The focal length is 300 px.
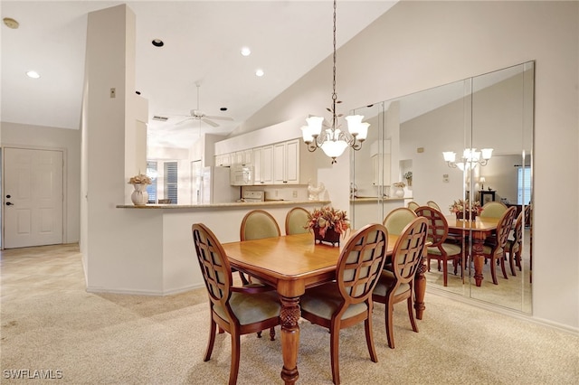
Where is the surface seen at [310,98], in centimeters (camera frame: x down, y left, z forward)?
(-156, -35, 494)

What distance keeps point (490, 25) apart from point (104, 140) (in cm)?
422

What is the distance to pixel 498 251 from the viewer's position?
2998 millimetres

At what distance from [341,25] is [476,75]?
188 cm

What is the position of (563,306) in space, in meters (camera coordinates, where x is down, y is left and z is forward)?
(0.98, -2.34, 2.53)

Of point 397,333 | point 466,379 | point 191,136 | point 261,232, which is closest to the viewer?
point 466,379

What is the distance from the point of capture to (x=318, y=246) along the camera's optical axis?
98.5 inches

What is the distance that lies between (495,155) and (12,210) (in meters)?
7.81

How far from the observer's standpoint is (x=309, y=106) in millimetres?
4953

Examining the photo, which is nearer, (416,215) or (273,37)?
(416,215)

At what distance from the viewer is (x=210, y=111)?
604 centimetres

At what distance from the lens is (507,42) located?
2816 millimetres

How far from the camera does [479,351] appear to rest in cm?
219

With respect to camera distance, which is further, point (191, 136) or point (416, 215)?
point (191, 136)

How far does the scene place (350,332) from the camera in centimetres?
248

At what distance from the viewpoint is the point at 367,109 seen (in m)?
4.10

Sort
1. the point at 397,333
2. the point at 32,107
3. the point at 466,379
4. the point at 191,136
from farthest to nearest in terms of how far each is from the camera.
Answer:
1. the point at 191,136
2. the point at 32,107
3. the point at 397,333
4. the point at 466,379

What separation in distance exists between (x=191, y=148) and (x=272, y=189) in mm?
3891

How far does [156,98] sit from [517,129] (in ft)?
17.2

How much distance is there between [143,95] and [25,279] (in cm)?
323

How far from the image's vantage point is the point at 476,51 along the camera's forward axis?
120 inches

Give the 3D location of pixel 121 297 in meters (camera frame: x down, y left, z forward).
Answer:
(1.14, 1.82, 3.21)

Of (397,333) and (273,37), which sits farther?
(273,37)
